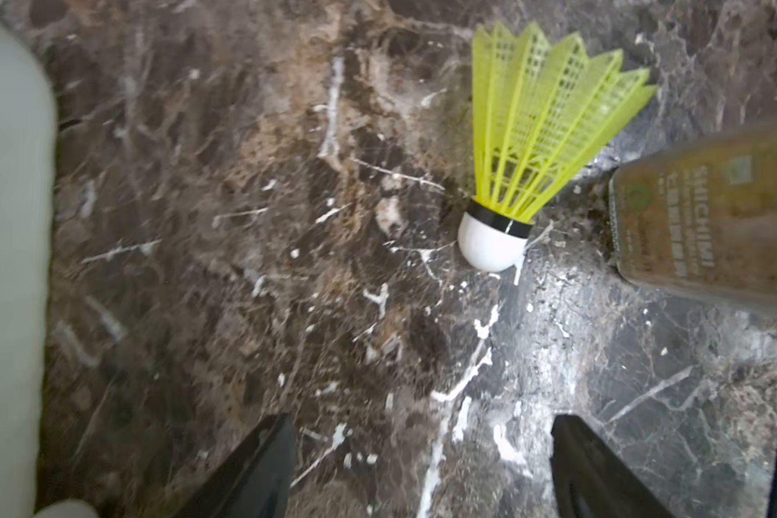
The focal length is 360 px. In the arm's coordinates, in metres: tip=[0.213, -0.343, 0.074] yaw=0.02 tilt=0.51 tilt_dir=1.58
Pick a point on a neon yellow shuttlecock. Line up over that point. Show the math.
Neon yellow shuttlecock: pixel (556, 100)
Going straight down, the gripper lands at: (420, 355)
Gap right in the image: about 0.042 m
Gap up in the image: about 0.086 m
Image right, in the arm's axes = (cos(yaw), sin(yaw)) = (cos(0.02), sin(0.02)) = (1.000, 0.020)
Image up, in the arm's axes = (-sin(yaw), cos(yaw)) = (-0.020, 1.000)
Move = gap right * image right + gap up * image up = 0.042 * (1.000, 0.020) + 0.086 * (-0.020, 1.000) = (0.040, 0.087) m
New position = tip + move = (0.213, -0.343) + (0.040, 0.087) = (0.253, -0.256) m
Length of the move = sqrt(0.040^2 + 0.087^2) = 0.096 m
Lined up before moving (within 0.02 m)? 0.096 >= 0.02, so no
